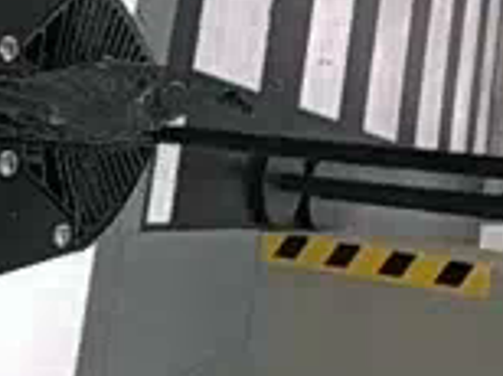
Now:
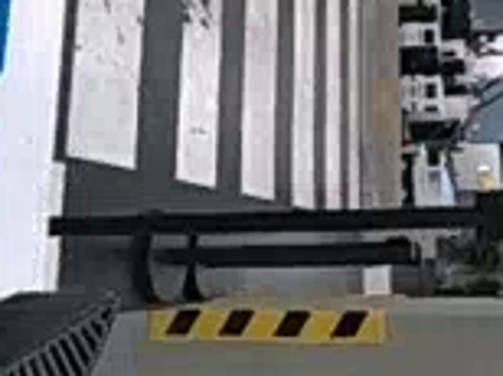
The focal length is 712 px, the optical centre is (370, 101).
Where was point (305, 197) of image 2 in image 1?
[428, 143]
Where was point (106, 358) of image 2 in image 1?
[215, 268]
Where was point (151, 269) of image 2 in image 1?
[265, 191]
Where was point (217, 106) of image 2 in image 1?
[348, 39]
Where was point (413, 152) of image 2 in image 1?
out of view
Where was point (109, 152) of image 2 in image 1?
[234, 71]
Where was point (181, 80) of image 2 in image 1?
[314, 9]
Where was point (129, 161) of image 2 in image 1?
[253, 83]
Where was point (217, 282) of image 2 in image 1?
[329, 214]
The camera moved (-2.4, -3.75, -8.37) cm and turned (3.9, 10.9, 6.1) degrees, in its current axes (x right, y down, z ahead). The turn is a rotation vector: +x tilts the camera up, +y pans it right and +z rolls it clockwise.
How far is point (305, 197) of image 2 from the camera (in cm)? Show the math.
Match in image 1: (428, 143)
Lens distortion: small
Without the rotation = (428, 143) rotated by (-3.9, -10.9, -6.1) degrees = (299, 193)
Disparity in x = 299 − 305 = -6 px, too small to triangulate
Depth by eye ≈ 462.9 cm
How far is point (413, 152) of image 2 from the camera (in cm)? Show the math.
Match in image 1: out of view, so can't triangulate
Depth by eye ≈ 966.5 cm
